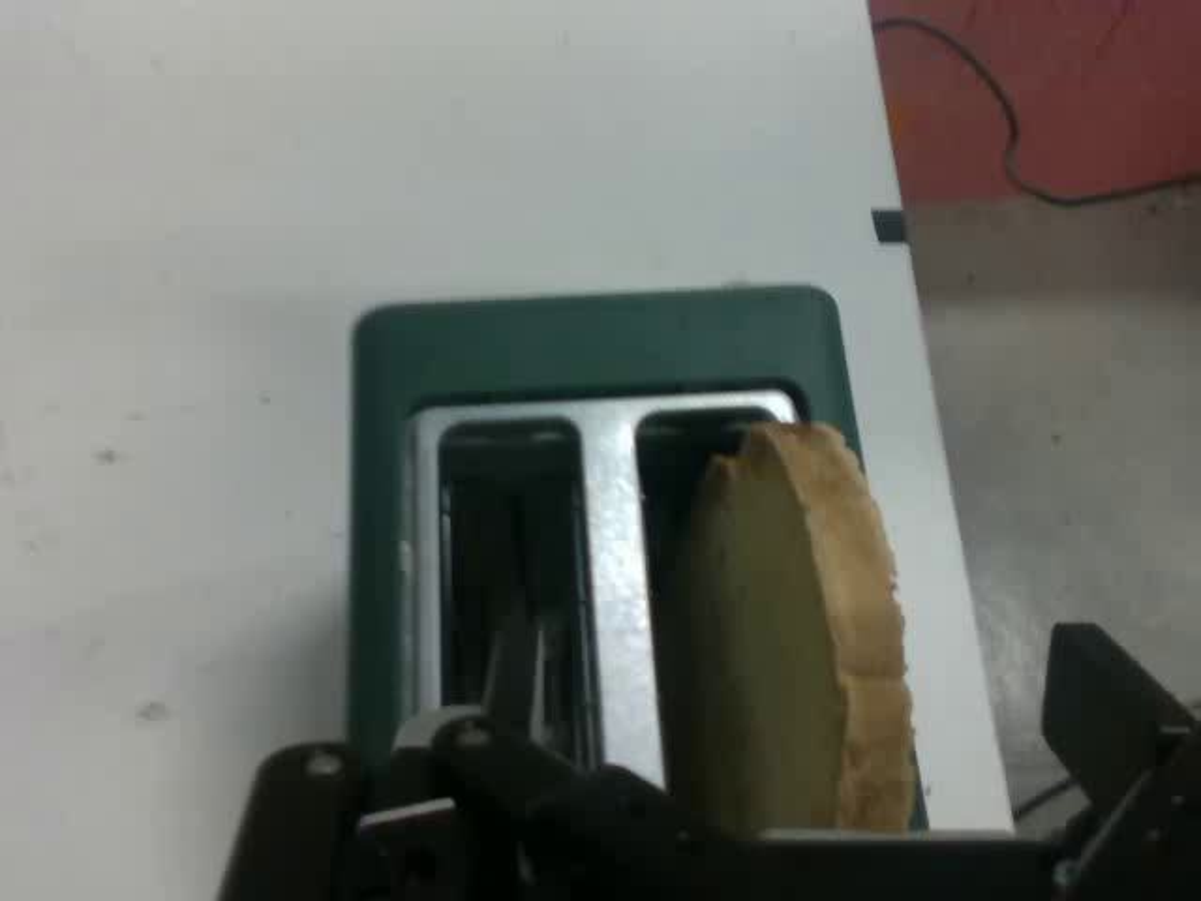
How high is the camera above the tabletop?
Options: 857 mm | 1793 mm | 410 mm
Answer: 410 mm
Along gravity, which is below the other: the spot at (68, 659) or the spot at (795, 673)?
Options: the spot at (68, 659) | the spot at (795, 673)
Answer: the spot at (68, 659)
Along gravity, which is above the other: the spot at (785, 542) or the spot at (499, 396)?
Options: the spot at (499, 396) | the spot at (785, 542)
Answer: the spot at (785, 542)
